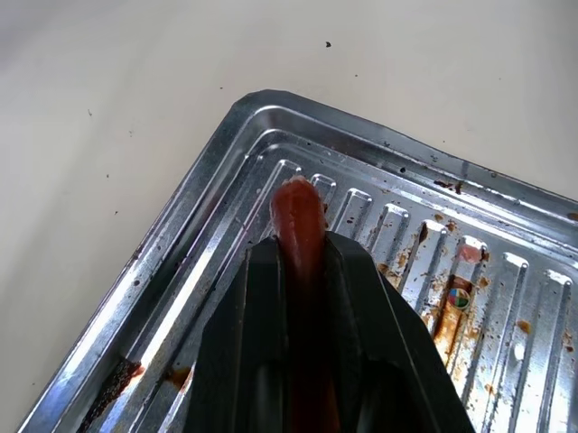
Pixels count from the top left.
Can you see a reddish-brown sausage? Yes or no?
yes
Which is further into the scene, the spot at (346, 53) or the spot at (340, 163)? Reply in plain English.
It's the spot at (346, 53).
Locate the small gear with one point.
I can't find the small gear in this picture.
